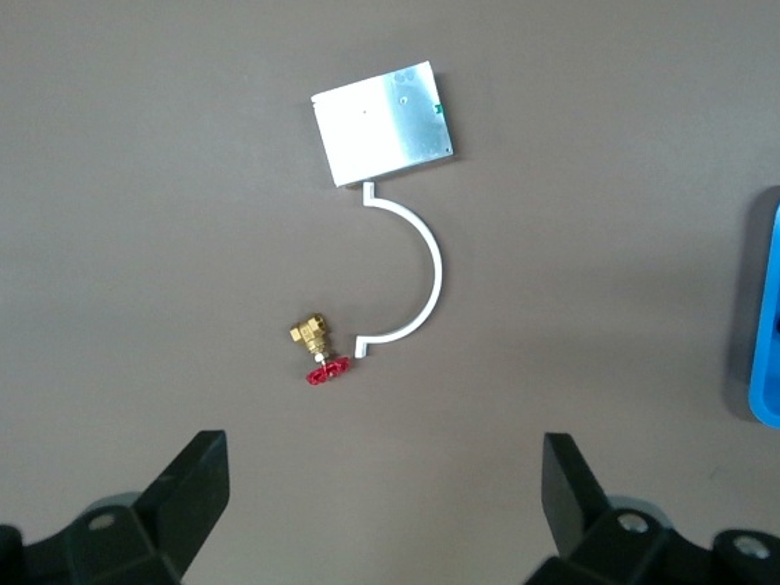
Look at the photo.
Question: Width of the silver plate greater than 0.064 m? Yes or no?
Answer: yes

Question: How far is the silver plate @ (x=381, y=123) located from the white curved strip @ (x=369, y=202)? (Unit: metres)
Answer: approx. 0.085 m

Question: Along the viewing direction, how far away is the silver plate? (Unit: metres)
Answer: approx. 0.561 m

